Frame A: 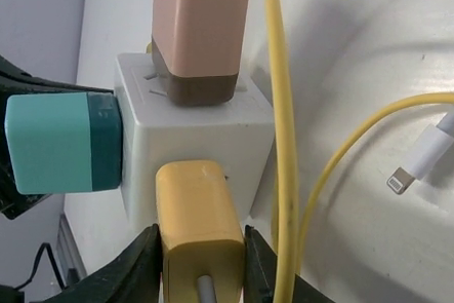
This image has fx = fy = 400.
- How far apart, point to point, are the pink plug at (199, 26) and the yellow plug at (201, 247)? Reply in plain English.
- approx 7.7 cm
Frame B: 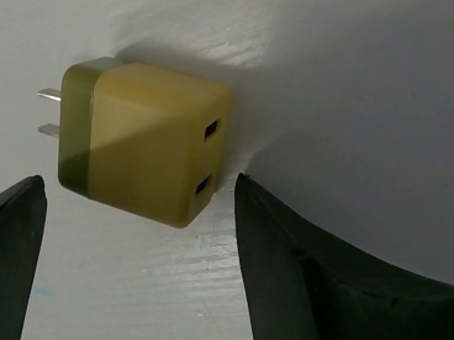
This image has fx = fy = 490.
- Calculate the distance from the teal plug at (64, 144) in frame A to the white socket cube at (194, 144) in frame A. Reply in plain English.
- That's roughly 5.6 cm.
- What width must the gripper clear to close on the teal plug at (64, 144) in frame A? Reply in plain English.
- Maybe 4.6 cm.
